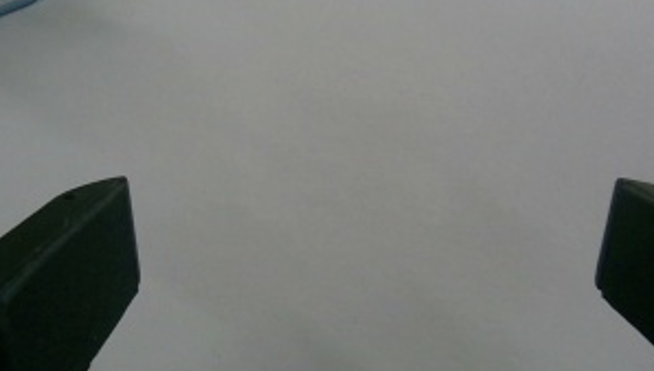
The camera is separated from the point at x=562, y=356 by 0.177m.
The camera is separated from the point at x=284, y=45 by 0.260m.
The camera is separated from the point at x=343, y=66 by 0.252m.
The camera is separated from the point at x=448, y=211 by 0.207m.
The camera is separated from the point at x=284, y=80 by 0.246m.
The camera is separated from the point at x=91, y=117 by 0.230m.
